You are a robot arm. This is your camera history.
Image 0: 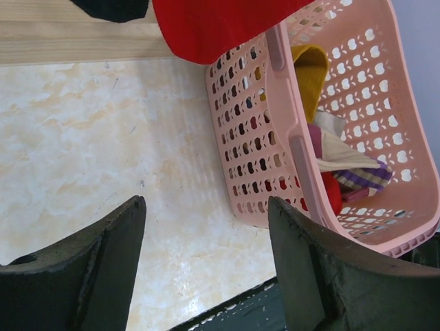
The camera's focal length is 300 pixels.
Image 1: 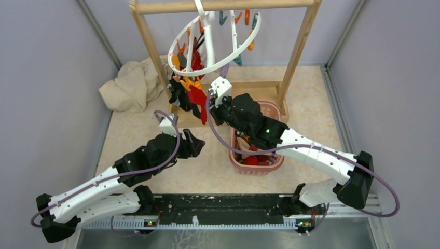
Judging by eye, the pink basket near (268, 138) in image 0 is 11.6 inches from the camera.
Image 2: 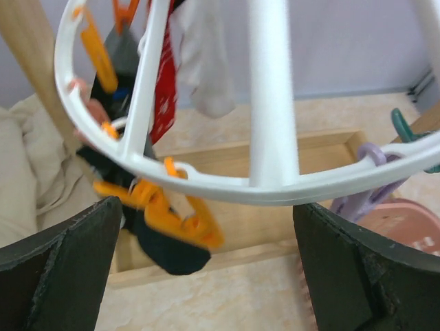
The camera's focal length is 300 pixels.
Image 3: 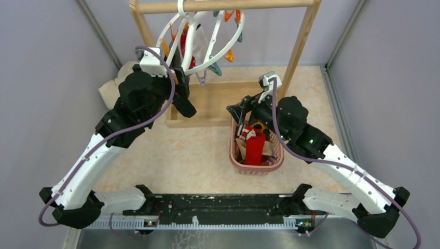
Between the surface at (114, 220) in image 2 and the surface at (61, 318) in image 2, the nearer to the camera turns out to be the surface at (61, 318) in image 2.
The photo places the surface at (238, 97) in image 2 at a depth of 30.3 inches.
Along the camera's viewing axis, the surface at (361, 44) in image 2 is 28.6 inches out.
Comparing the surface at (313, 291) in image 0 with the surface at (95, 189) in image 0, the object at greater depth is the surface at (95, 189) in image 0.
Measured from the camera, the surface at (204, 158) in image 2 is 24.7 inches away.
